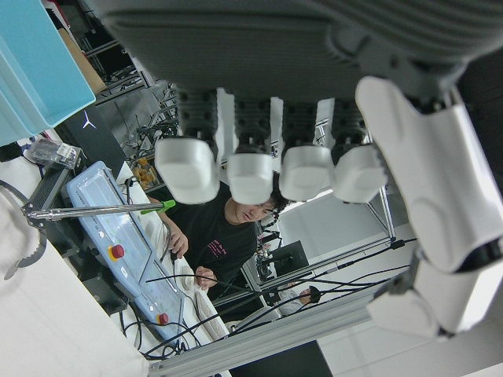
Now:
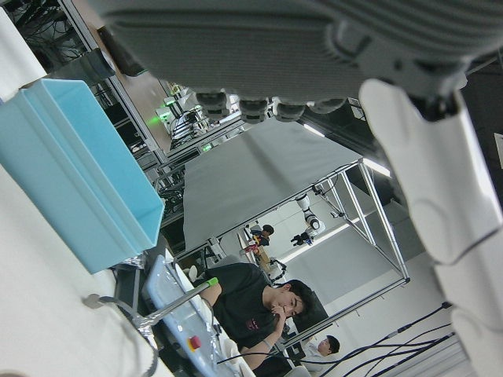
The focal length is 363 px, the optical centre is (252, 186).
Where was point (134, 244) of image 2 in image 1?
[25, 121]
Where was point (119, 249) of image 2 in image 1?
[10, 127]
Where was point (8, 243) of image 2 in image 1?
out of view
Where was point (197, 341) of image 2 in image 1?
[120, 250]
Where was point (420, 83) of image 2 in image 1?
on the gripper
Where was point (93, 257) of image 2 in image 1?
out of view
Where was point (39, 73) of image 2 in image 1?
out of view
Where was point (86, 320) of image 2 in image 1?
out of view
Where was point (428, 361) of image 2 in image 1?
[361, 301]
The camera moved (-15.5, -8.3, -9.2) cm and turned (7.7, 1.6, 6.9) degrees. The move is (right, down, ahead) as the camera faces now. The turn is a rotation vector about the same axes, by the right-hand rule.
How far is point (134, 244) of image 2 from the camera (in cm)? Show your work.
Match in image 1: (25, 121)
Lens distortion: small
Without the rotation = (25, 121) rotated by (-7.7, -1.6, -6.9) degrees = (10, 198)
Parallax in x = 10 - 134 = -124 px
Pixels from centre = 10 - 252 = -242 px
Depth = (focal length * move right - pixels from centre * move ahead) / parallax = (363 * (-15.5) - (-242) * (-9.2)) / (-124) = (-5626.5 - 2226.4) / (-124) = -7852.9 / (-124) = 63.3 cm
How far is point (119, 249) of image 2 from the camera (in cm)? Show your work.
Match in image 1: (10, 127)
Lens distortion: small
Without the rotation = (10, 127) rotated by (-7.7, -1.6, -6.9) degrees = (-6, 206)
Parallax in x = -6 - 119 = -125 px
Pixels from centre = -6 - 252 = -258 px
Depth = (focal length * move right - pixels from centre * move ahead) / parallax = (363 * (-15.5) - (-258) * (-9.2)) / (-125) = (-5626.5 - 2373.6) / (-125) = -8000.1 / (-125) = 64.0 cm
